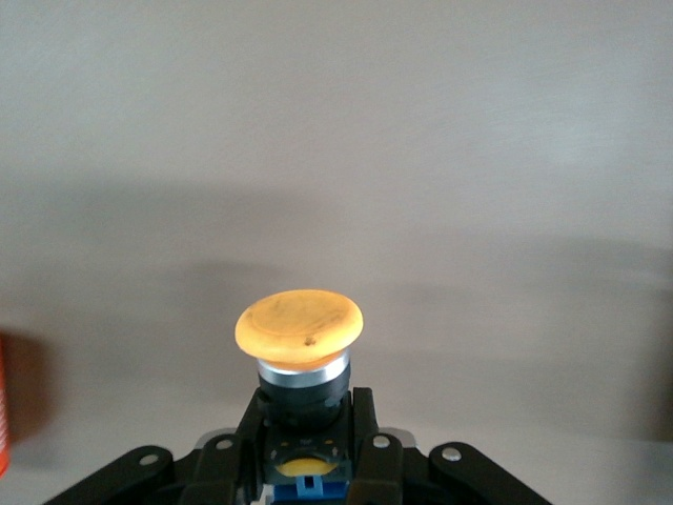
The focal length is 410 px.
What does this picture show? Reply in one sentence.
A mushroom-shaped button with a yellow-orange cap and a silver collar sits at the black gripper, in front of a plain grey surface.

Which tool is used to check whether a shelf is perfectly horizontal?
A spirit level

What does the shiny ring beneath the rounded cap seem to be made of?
Silver-coloured metal

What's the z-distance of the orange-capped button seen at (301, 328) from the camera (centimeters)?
12.2

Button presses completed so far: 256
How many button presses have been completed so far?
256 button presses have been completed so far.

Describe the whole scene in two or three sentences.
A black gripper reaches in from the bottom of the view, with a yellow-orange mushroom-shaped button between its jaws. Behind it is a plain, pale grey surface with soft shadows. Part of a red-orange object shows at the left edge.

